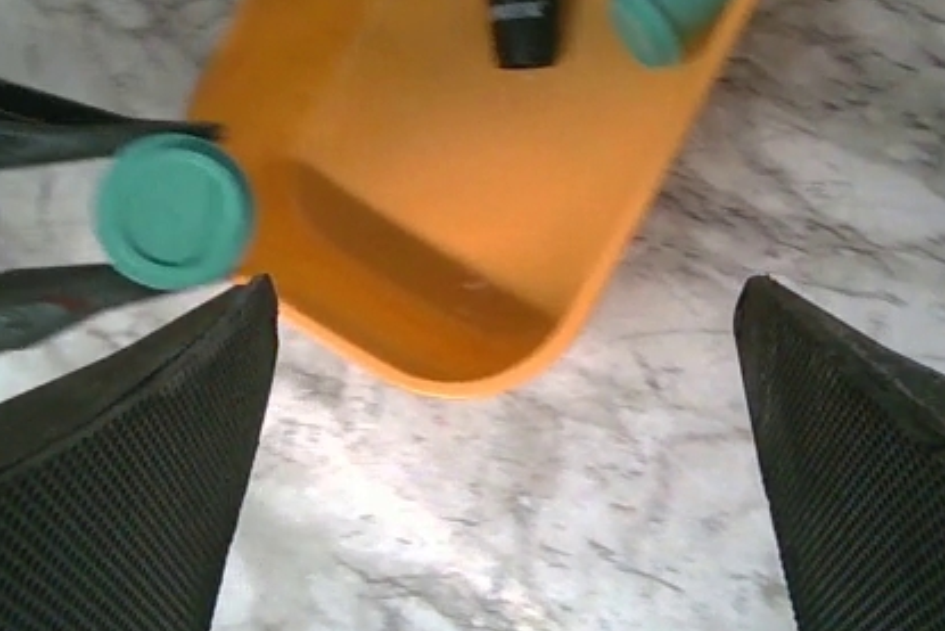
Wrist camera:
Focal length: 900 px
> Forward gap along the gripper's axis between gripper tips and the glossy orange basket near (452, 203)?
Something like 5.7 in.
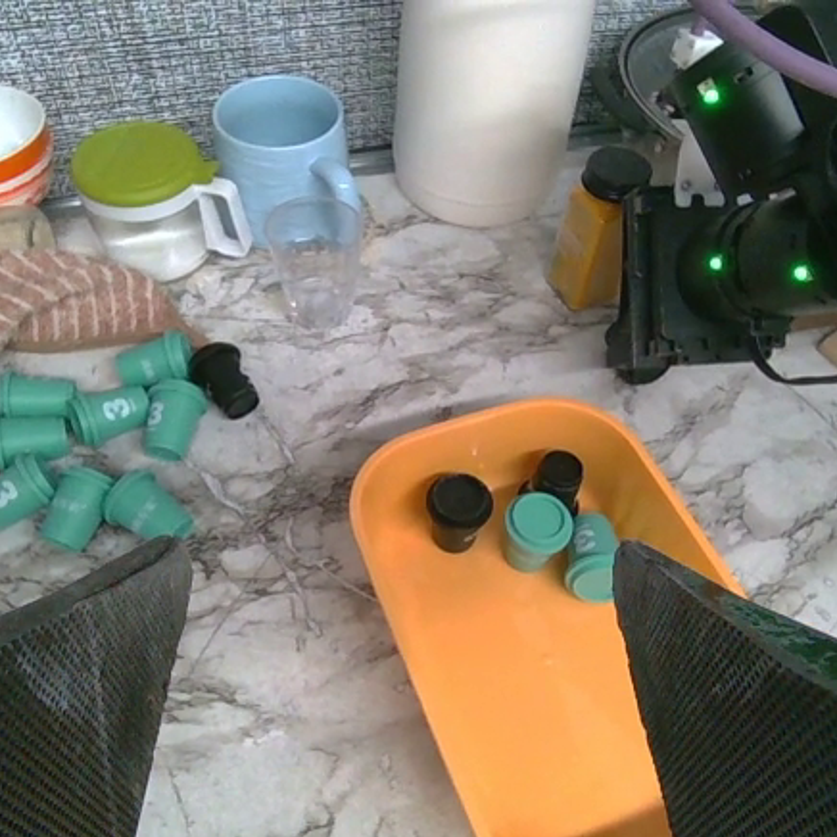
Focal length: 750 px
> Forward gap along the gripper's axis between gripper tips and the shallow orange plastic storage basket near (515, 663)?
Something like 3.6 in.
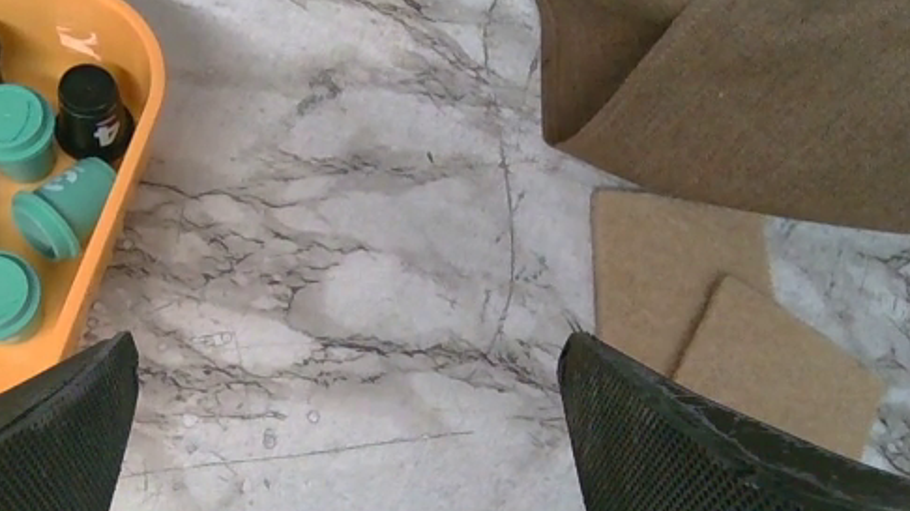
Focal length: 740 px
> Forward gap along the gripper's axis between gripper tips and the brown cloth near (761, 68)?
Something like 8.4 in.
